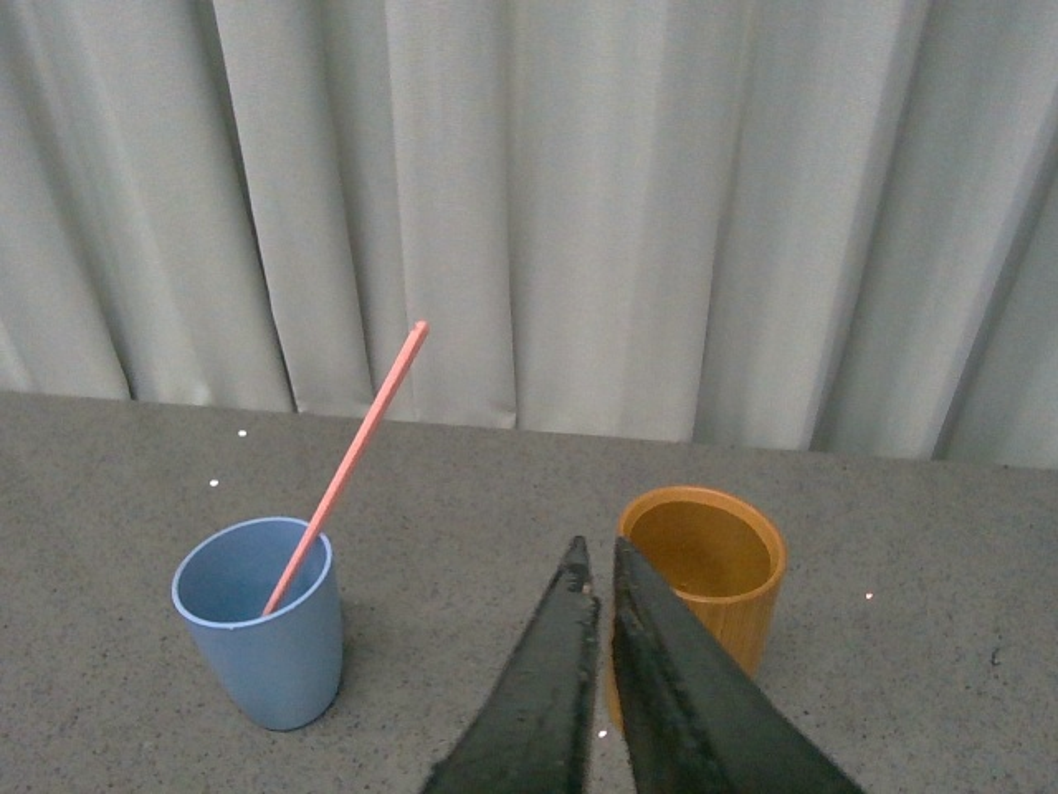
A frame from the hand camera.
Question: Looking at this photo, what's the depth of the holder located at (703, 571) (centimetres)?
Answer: 37.4 cm.

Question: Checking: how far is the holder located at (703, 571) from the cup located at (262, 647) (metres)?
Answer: 0.238 m.

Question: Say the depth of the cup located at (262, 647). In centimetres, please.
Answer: 32.3 cm.

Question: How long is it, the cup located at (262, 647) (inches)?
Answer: 4.7 in.

